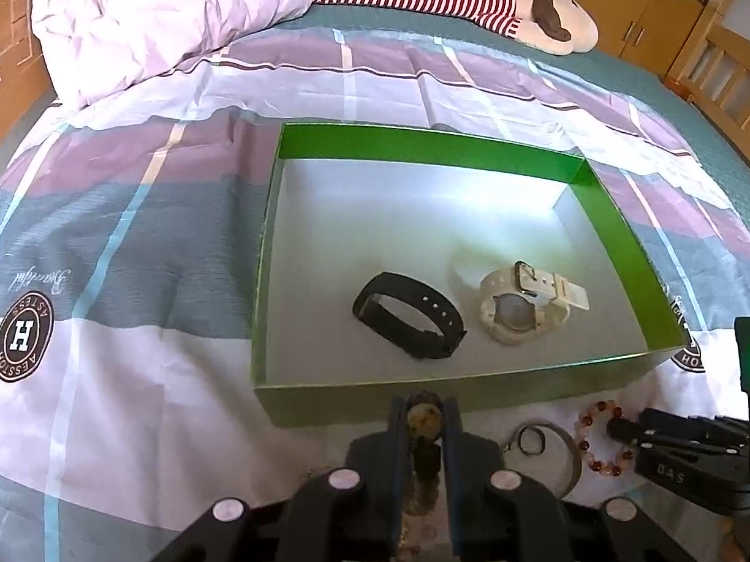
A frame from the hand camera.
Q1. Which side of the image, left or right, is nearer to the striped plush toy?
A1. Right

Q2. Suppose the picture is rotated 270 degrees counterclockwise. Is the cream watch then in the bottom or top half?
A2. Bottom

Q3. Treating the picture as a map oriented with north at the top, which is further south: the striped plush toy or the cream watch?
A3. The cream watch

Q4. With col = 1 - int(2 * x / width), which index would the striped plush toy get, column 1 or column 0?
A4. Column 0

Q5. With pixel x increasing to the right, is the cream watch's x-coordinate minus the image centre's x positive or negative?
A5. Positive

